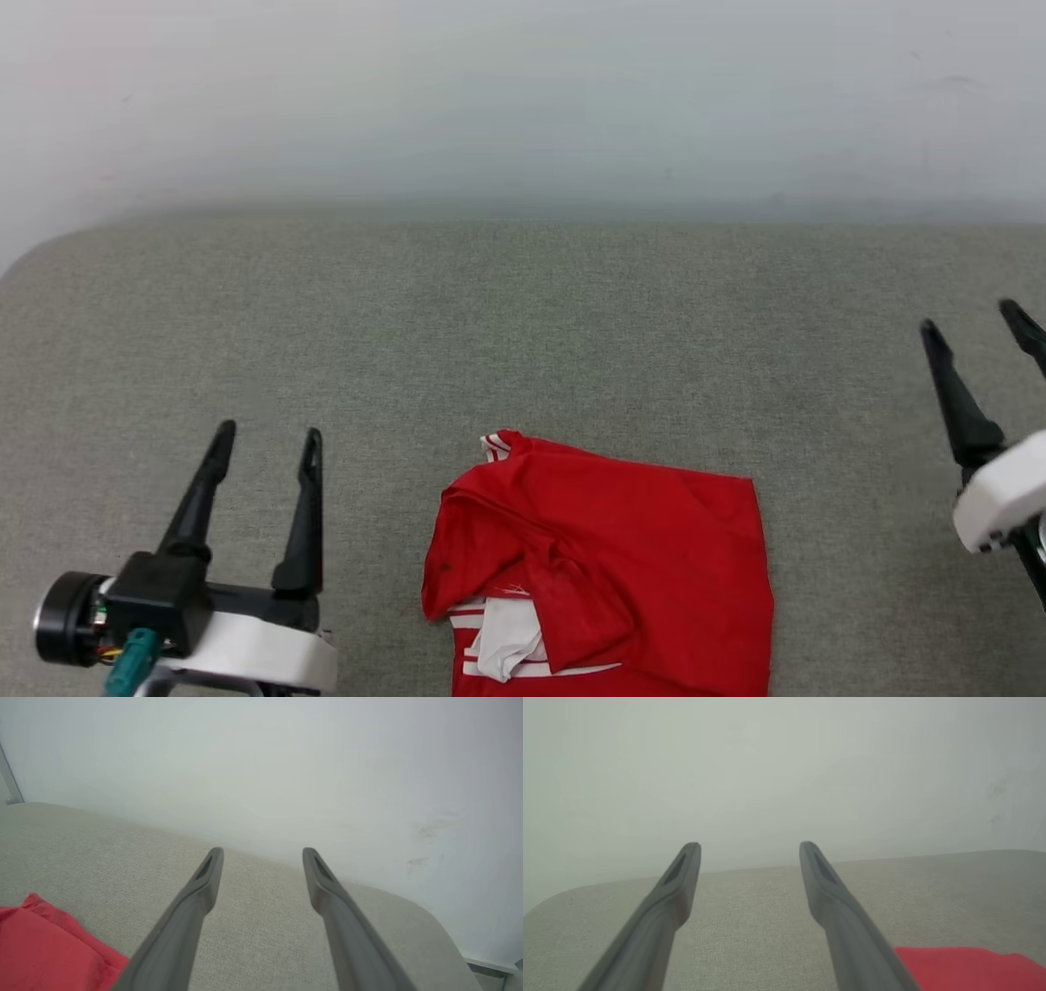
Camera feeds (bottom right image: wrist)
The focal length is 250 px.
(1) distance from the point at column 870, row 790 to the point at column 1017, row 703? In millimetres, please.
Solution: ~445 millimeters
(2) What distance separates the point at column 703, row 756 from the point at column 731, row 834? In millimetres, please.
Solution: ~205 millimeters
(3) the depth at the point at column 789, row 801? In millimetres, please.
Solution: ~633 millimeters
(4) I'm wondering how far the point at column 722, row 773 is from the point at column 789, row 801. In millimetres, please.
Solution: ~178 millimeters
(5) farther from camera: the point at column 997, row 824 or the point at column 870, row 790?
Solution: The point at column 997, row 824
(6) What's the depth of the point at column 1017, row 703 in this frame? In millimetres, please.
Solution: ~655 millimeters
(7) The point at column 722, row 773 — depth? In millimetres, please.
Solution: ~577 millimeters
